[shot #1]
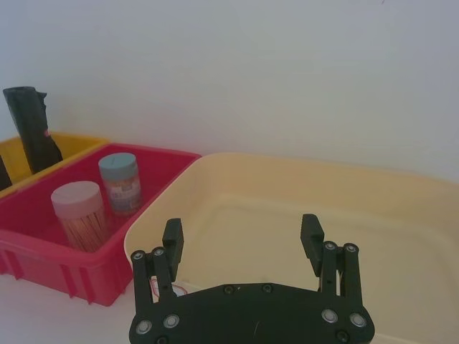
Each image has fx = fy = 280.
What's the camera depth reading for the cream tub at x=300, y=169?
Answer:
0.397 m
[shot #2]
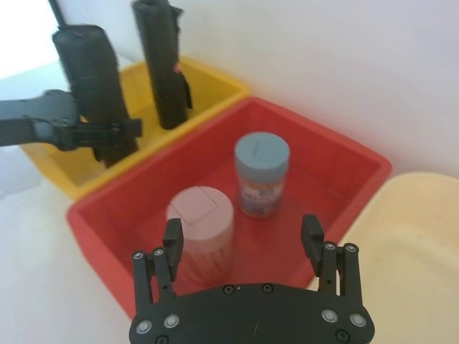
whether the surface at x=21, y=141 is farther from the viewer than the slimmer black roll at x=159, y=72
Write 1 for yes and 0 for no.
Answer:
0
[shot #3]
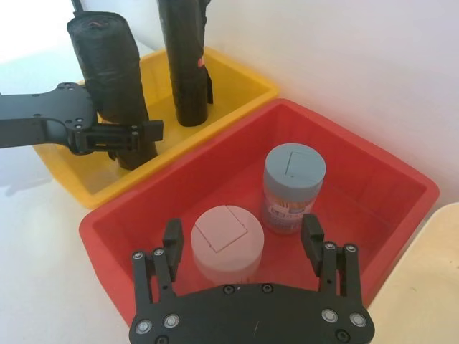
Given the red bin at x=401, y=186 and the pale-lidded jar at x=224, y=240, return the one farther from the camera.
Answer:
The red bin
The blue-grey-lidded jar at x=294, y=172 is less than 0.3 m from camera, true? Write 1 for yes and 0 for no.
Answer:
1
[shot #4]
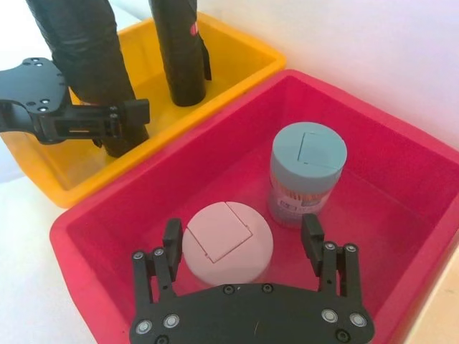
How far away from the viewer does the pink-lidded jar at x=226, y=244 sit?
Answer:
0.147 m
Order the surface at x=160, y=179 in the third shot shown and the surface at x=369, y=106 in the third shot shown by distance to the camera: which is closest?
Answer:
The surface at x=160, y=179 in the third shot shown
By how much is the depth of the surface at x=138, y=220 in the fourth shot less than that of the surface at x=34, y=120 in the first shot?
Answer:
0.211 m
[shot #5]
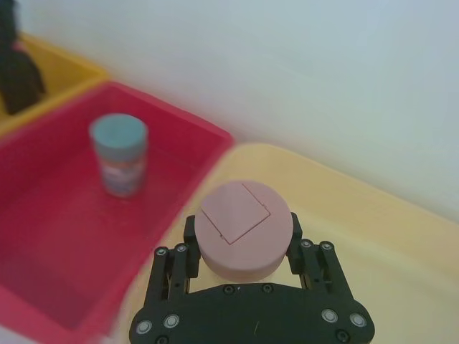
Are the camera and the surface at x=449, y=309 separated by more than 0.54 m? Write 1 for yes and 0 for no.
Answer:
0
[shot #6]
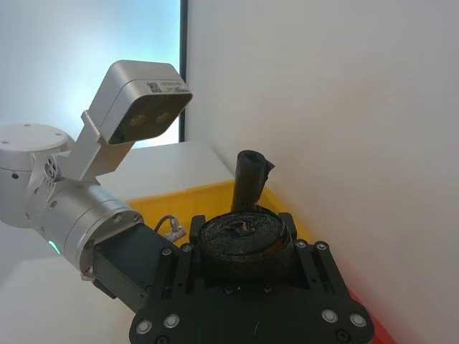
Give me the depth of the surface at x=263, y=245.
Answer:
0.132 m
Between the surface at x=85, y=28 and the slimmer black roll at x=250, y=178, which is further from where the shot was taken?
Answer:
The surface at x=85, y=28
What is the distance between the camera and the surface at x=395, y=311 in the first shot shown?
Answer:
0.272 m
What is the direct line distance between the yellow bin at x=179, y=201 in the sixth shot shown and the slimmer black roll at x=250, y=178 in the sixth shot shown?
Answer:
0.145 m
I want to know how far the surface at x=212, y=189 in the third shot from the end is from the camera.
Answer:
0.263 m
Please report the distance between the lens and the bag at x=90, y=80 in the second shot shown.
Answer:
0.253 m
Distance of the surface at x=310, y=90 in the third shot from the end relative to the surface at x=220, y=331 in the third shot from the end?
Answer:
0.208 m
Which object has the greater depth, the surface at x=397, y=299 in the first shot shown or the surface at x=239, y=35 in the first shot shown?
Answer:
The surface at x=239, y=35 in the first shot shown
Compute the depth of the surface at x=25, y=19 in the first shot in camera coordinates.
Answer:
0.479 m
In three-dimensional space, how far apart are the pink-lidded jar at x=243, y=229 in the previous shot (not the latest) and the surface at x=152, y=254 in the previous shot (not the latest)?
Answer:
0.084 m
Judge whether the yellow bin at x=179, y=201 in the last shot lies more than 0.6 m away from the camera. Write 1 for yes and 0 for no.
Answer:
0
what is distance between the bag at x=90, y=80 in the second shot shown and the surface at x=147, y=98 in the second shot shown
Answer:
0.170 m
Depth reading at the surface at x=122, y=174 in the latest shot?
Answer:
0.606 m
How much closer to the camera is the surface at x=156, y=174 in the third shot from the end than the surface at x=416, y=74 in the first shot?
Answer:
0.136 m
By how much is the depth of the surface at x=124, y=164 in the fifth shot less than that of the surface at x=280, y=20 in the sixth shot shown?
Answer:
0.168 m
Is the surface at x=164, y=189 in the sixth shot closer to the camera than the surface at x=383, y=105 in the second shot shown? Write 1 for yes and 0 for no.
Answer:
0
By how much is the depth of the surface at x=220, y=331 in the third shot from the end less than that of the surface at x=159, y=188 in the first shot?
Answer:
0.365 m
